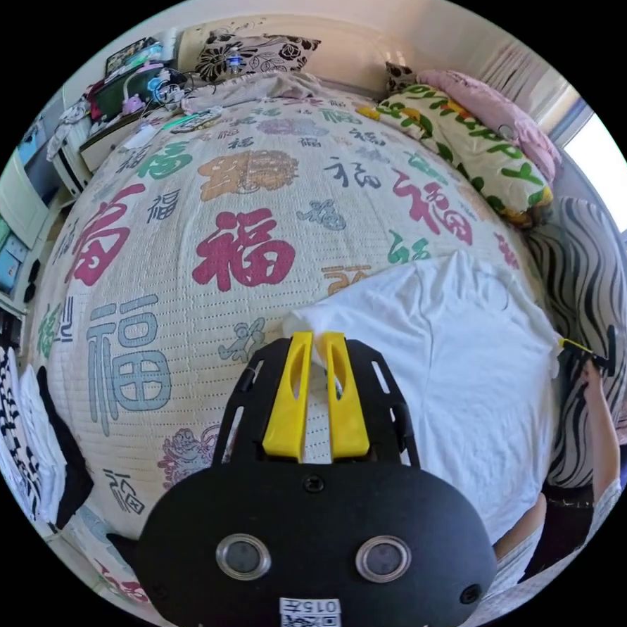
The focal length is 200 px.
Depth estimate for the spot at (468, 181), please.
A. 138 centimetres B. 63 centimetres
B. 63 centimetres
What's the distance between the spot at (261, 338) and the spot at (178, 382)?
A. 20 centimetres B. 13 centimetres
B. 13 centimetres
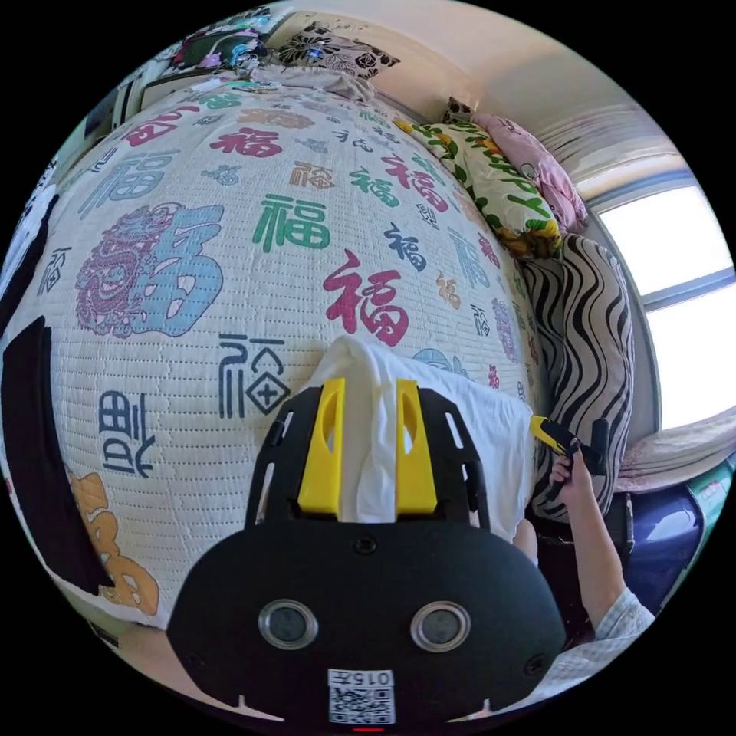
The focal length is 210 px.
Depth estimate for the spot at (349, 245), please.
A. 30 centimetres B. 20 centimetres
A. 30 centimetres
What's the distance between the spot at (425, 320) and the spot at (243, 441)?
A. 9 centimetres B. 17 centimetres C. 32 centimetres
C. 32 centimetres
